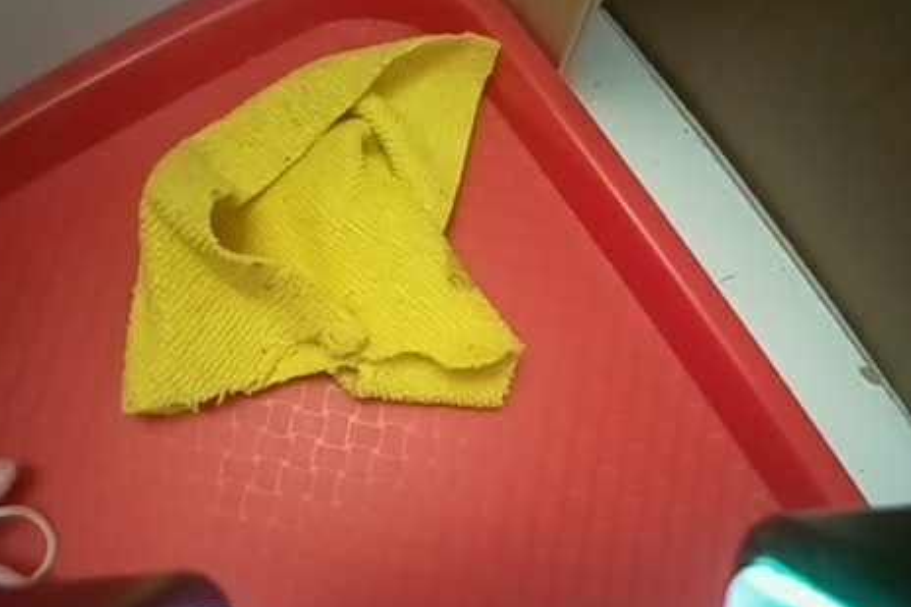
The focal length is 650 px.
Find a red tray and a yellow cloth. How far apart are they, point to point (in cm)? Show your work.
Red tray: at (427, 562), depth ≈ 18.7 cm
Yellow cloth: at (295, 252), depth ≈ 18.5 cm
Gap across the image ≈ 9.7 cm
Depth gap = 18.7 - 18.5 = 0.2 cm
Total distance = √(gap across the image² + depth gap²) = √(9.7² + 0.2²) = 9.7 cm
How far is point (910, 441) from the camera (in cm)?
22.5
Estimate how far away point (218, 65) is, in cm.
19.8
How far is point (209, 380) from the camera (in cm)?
17.6
